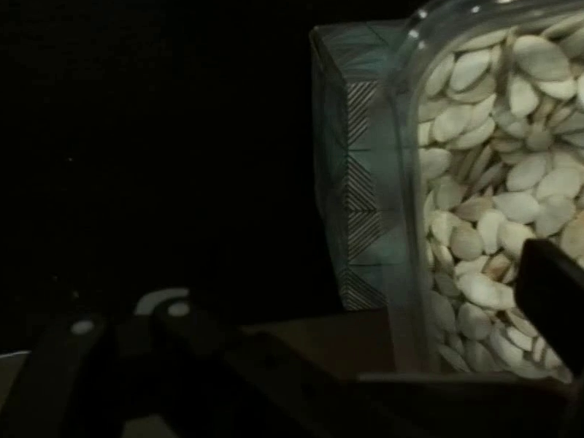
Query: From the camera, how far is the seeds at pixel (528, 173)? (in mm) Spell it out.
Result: Two hundred ten millimetres.
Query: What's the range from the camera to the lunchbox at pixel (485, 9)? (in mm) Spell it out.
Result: One hundred seventy-nine millimetres.
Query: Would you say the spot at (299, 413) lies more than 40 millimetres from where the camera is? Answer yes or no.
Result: Yes.
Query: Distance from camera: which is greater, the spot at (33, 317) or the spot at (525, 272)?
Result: The spot at (33, 317).
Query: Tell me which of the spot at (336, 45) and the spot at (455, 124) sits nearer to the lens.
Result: The spot at (455, 124).
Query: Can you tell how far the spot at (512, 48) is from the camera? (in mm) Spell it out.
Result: One hundred eighty-five millimetres.
